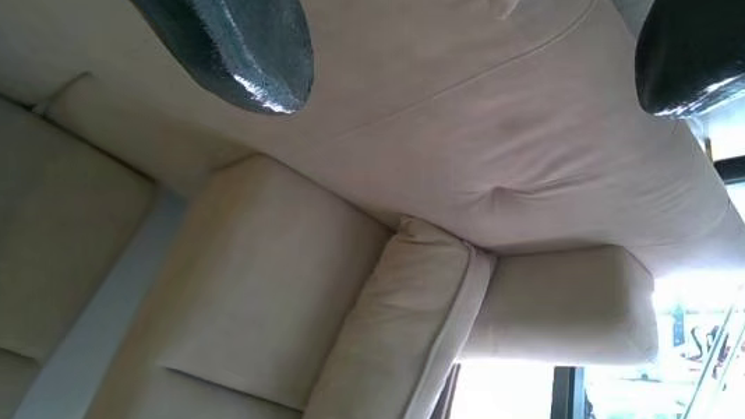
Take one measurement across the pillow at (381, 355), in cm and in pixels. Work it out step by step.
Physical span ≈ 22.2 cm
Edges: (339, 335), (443, 384)
Span in pixels = √((443 - 339)² + (384 - 335)²) = 115 px
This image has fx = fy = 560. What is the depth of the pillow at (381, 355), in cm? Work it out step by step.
Distance = focal length × physical span / span in pixels = 560 × 22.2 / 115 = 108.1 cm
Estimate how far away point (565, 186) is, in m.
0.905
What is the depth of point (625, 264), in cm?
102.5
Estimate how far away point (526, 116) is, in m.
0.786
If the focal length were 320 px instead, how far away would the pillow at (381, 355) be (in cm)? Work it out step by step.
Distance = focal length × physical span / span in pixels = 320 × 22.2 / 115 = 61.8 cm
